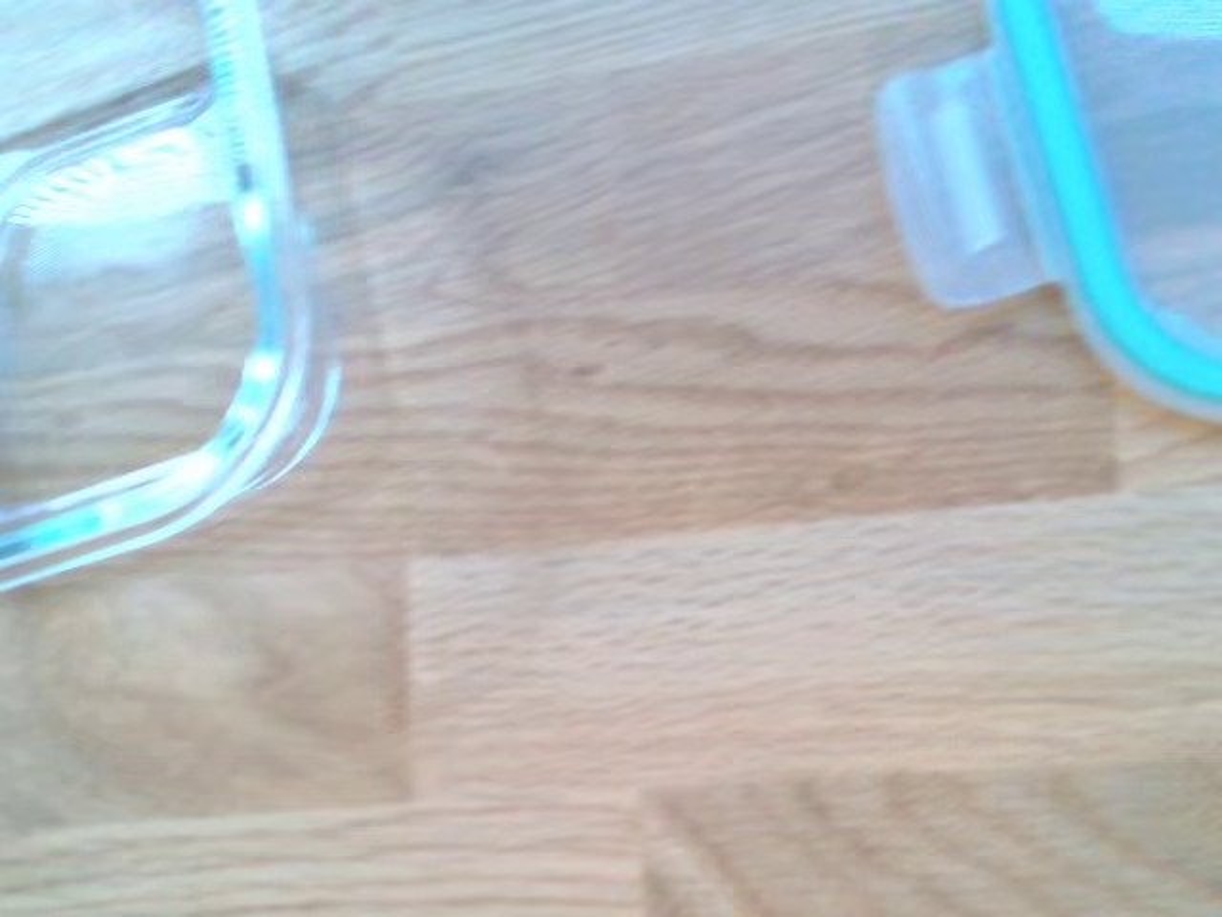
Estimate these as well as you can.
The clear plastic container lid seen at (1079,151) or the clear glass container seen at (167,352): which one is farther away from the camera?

The clear glass container.

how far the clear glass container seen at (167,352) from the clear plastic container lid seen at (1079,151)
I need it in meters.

0.202 m.

